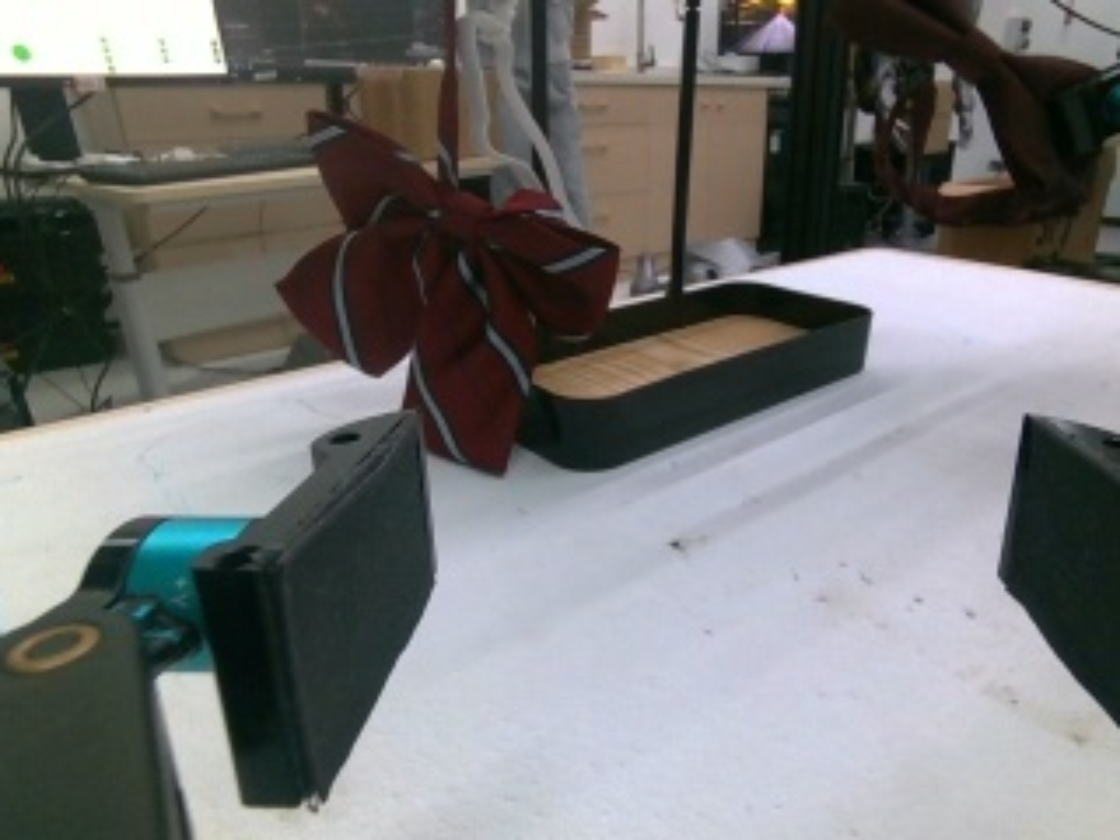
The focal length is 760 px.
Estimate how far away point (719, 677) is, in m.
0.192
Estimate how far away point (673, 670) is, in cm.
19.5
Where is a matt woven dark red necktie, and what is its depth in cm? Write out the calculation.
Location: (446, 271)
Opposite edges: (334, 351), (529, 192)
Span in pixels = sqrt((529 - 334)**2 + (351 - 192)**2) = 252 px
True span ~ 10.0 cm
Depth = focal length * true span / span in pixels = 760 * 10.0 / 252 = 30.2 cm
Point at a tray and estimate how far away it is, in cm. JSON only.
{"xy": [656, 393], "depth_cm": 30.1}
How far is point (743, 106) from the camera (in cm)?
338.0
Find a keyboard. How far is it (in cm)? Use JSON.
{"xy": [243, 159], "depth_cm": 142.4}
